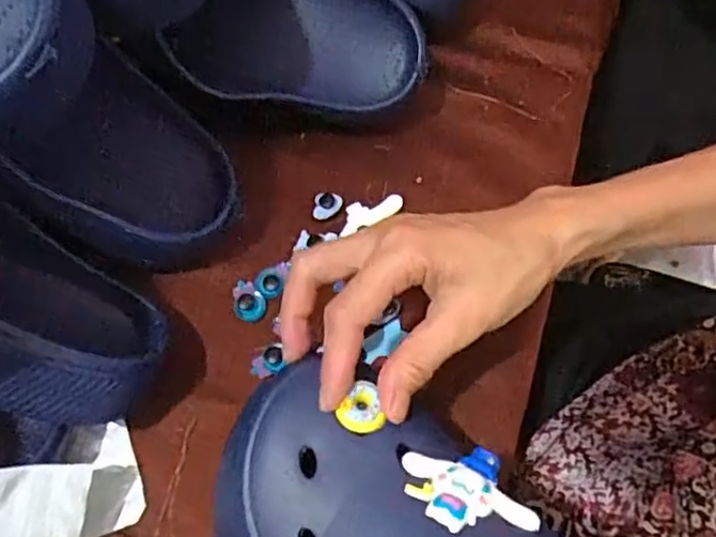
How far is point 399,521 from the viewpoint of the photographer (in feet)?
0.911

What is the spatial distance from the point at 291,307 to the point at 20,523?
0.166m

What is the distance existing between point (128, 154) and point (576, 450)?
0.333m

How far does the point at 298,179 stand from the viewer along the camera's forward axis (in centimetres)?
45.3

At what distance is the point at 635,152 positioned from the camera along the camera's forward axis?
645 millimetres

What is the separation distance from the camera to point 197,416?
1.265ft

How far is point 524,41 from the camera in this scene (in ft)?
1.617

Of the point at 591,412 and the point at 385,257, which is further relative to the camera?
the point at 591,412

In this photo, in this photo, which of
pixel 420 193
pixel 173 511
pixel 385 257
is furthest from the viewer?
pixel 420 193

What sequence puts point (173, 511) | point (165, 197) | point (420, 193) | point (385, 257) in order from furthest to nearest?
point (420, 193), point (165, 197), point (173, 511), point (385, 257)

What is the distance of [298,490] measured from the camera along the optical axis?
0.966ft

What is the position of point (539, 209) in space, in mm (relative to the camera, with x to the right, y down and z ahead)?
(88, -29, 323)

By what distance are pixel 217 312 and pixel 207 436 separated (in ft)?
0.249

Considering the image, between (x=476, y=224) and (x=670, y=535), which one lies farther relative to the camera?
(x=670, y=535)

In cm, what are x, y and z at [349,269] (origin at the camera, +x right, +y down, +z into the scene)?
(-0.4, 0.0, 31.5)

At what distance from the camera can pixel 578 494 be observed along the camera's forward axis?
44.1 centimetres

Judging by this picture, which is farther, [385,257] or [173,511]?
[173,511]

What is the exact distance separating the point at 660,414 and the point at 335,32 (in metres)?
0.316

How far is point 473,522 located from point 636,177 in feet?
0.635

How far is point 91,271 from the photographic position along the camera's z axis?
38.1cm

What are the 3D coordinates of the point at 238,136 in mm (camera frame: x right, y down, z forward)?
(-83, -92, 467)

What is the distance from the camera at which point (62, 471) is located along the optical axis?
0.328 m

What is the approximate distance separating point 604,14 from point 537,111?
0.123 metres
